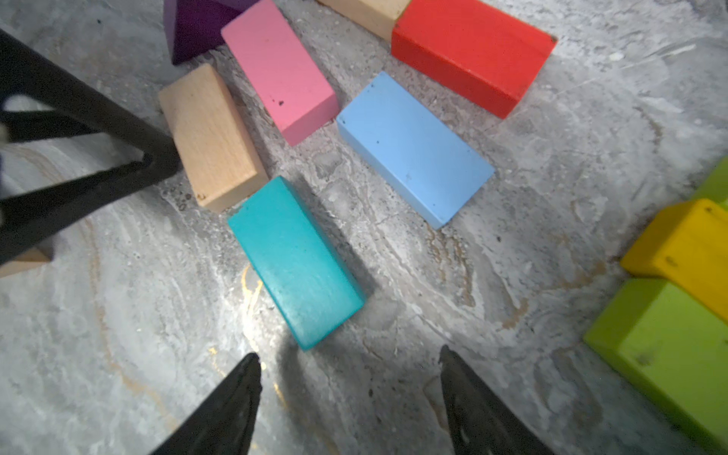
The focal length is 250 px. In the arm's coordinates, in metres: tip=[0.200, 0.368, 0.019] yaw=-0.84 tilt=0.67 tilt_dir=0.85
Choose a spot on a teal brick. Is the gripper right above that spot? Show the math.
Teal brick: at (295, 259)
Where the gripper would land: (356, 360)
Gap right in the picture ≈ -0.023 m
Gap up in the picture ≈ 0.036 m
Picture right, in the arm's axes = (cos(yaw), sin(yaw)) = (cos(-0.84), sin(-0.84)) = (0.667, -0.745)
Picture up, in the arm's axes = (-sin(yaw), cos(yaw)) = (0.745, 0.667)
Move = gap right × picture right + gap up × picture up = -0.023 × (0.667, -0.745) + 0.036 × (0.745, 0.667) = (0.011, 0.041) m
New position = tip + move = (0.200, 0.368) + (0.011, 0.041) = (0.211, 0.409) m
Length of the move = √(0.011² + 0.041²) = 0.042 m
Lined up (within 0.02 m)? 0.042 ≥ 0.02, so no
